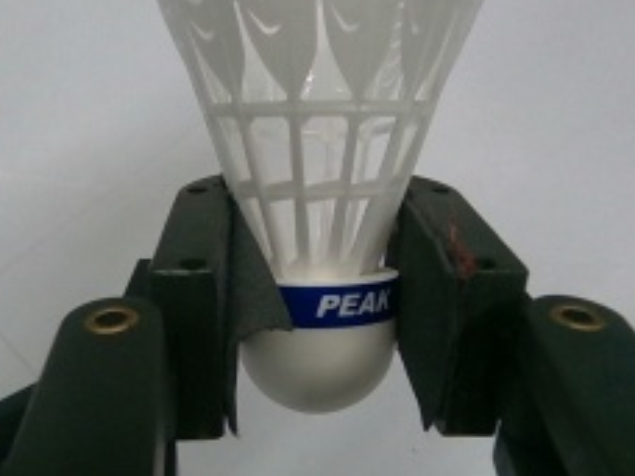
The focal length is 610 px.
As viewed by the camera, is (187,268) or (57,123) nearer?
(187,268)

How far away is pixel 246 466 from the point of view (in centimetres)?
16.4

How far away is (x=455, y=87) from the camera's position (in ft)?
0.762

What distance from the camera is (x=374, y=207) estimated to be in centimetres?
8.3

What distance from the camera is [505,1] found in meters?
0.255

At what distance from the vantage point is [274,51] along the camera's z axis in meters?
0.073

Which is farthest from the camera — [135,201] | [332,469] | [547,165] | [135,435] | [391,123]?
[547,165]

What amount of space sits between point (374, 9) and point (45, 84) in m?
0.171

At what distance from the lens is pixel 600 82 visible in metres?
0.243

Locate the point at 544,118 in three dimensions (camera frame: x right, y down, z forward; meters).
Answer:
(0.084, -0.044, 0.232)

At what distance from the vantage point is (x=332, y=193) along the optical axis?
0.080 m

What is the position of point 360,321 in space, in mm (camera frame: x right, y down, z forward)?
(6, 12, 86)

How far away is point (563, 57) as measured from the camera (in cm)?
24.6

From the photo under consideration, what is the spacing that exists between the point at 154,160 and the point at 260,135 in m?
0.133

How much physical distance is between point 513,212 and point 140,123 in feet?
0.432

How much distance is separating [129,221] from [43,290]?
0.034m

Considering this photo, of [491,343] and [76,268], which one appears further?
[76,268]

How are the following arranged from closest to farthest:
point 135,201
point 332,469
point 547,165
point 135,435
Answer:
point 135,435 → point 332,469 → point 135,201 → point 547,165

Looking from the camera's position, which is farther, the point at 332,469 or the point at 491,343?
the point at 332,469

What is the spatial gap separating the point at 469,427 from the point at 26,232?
0.495 ft

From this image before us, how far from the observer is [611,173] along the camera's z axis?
225 millimetres

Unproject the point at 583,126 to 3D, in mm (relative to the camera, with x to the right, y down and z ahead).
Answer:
(98, -41, 232)
